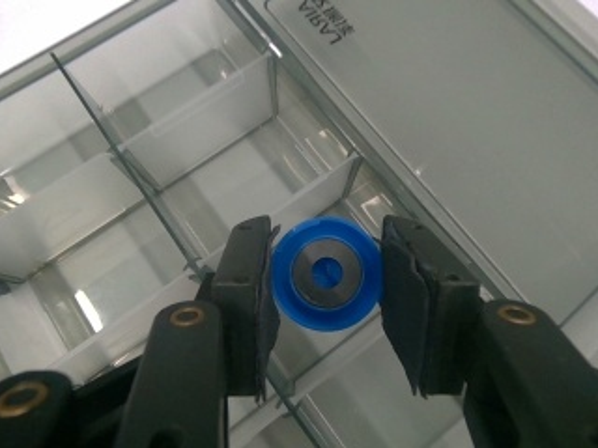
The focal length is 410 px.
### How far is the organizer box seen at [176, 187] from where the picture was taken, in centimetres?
Its depth is about 17.0 cm.

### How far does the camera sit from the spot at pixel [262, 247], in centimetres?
It's 8.0 cm away.

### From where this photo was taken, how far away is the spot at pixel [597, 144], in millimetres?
I'd say 175 mm.

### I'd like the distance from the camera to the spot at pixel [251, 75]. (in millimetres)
Roughly 143 mm.

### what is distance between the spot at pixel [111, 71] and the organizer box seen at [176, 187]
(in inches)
Approximately 2.1 in.

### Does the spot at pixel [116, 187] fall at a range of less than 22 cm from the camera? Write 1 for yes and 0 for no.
1

